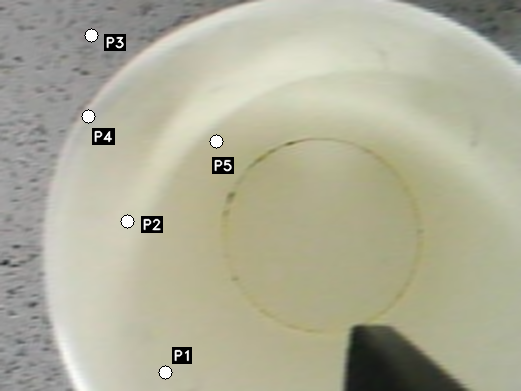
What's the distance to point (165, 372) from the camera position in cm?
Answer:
17.5 centimeters.
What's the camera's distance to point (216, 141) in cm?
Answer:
20.8 centimeters.
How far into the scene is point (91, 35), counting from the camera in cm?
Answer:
27.4 centimeters.
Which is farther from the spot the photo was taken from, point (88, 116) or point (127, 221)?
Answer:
Point (127, 221).
